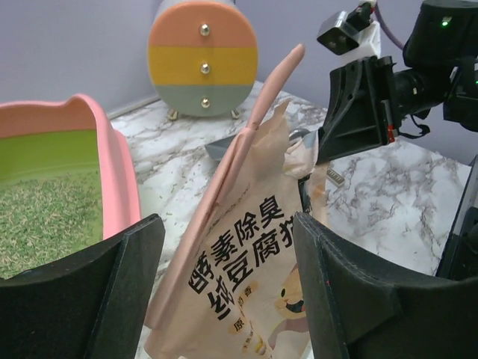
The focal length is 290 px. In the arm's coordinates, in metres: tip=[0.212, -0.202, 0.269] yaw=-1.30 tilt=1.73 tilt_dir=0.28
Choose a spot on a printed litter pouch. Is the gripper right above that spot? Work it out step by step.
Printed litter pouch: pixel (241, 310)
Spot straight below the gripper: (223, 298)
Gap right in the image ≈ 0.015 m
Gap up in the image ≈ 0.005 m, after correcting for the viewing angle (in raw pixels, the point is below the landing spot)
Image right, in the arm's axes = (cos(yaw), sin(yaw)) = (cos(-1.30), sin(-1.30)) = (0.267, -0.964)
Image up, in the arm's axes = (-sin(yaw), cos(yaw)) = (0.964, 0.267)
Move = gap right * image right + gap up * image up = 0.015 * (0.267, -0.964) + 0.005 * (0.964, 0.267) = (0.009, -0.013) m
New position = tip + move = (0.212, -0.202) + (0.009, -0.013) = (0.221, -0.215) m
Length of the move = sqrt(0.009^2 + (-0.013)^2) = 0.016 m
Lined up (within 0.02 m)? 0.016 < 0.02, so yes
